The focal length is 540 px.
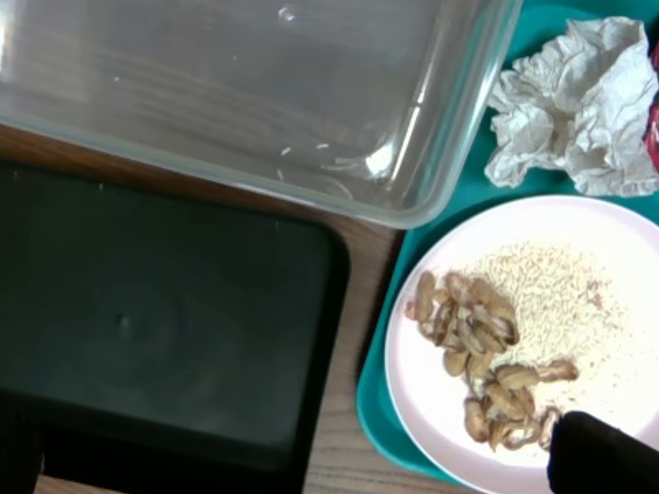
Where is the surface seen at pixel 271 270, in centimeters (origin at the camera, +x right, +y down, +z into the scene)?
(-3.6, 1.4, 33.3)

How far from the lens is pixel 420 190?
0.790 feet

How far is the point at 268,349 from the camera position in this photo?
0.342 meters

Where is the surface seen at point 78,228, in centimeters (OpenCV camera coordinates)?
(-15.9, -1.1, 32.9)

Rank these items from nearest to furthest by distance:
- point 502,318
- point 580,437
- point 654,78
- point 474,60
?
point 580,437
point 474,60
point 654,78
point 502,318

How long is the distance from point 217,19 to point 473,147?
166 millimetres

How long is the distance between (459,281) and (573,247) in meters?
0.068

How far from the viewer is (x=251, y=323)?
33.9 cm

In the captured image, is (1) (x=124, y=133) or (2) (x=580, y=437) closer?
(2) (x=580, y=437)

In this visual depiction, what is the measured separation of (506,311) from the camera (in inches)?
12.32

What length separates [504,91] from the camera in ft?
0.932

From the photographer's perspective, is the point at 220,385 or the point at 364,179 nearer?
the point at 364,179

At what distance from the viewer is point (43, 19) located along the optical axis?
1.006 ft

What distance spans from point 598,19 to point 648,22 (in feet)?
0.082

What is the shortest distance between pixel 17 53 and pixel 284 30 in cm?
16.3

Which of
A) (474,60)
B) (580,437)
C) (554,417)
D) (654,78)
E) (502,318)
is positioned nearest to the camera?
(580,437)

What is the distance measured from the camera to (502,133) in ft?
0.932

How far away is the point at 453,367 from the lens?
13.06 inches

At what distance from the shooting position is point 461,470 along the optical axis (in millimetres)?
335

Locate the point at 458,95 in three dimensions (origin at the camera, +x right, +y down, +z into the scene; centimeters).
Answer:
(5.5, -6.5, 23.3)

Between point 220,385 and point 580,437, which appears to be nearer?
point 580,437

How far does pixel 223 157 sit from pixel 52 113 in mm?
109

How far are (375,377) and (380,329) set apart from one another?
0.032m
